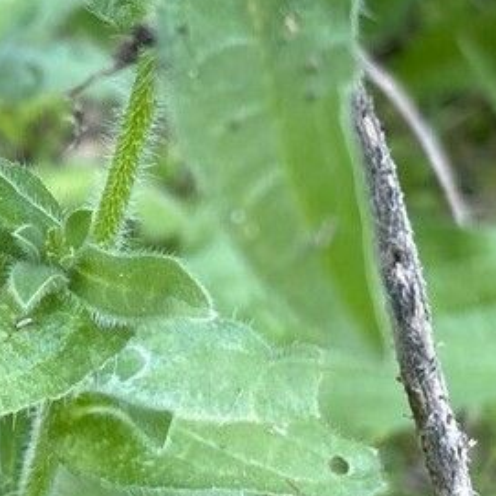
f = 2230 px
Based on this photo, what's the distance between the thin dry stick near [436, 423] and the surface at [299, 15]?
Answer:
around 0.093m
is the surface at [15, 237] more distant from the lens than the broad green leaf near [269, 114]
Answer:
yes
Next, the distance between the broad green leaf near [269, 114] and the surface at [308, 248].
Answer:
around 0.019m
Of the two, the surface at [308, 248] and the hairy stem near [127, 154], which one is farther back?
Answer:
the hairy stem near [127, 154]
Check if the thin dry stick near [436, 423] is closer to camera than the surface at [299, 15].
Answer:
no
